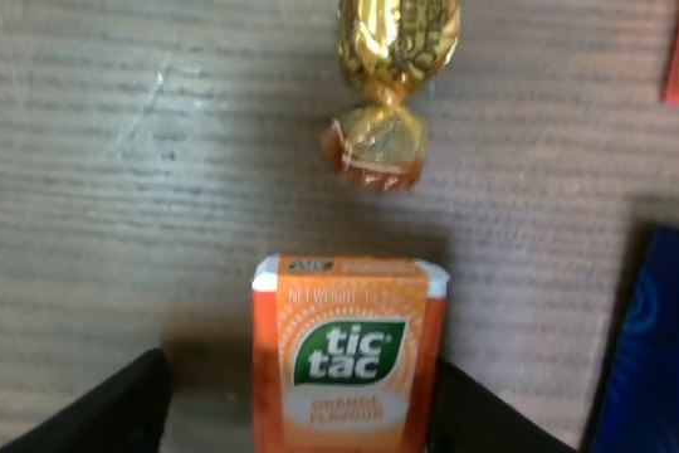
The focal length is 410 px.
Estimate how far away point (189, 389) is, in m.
0.093
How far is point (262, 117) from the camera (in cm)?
8.2
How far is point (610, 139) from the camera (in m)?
0.082
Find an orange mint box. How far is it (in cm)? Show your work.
Pixel: (348, 312)
Edges: (253, 354), (436, 354)
Size in the image = 436 - 253 = 183 px
Physical size ≈ 3.5 cm
Distance = focal length * physical size / size in the image = 410 * 3.5 / 183 = 7.8 cm
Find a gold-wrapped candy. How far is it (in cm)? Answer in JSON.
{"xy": [399, 35], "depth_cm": 6.8}
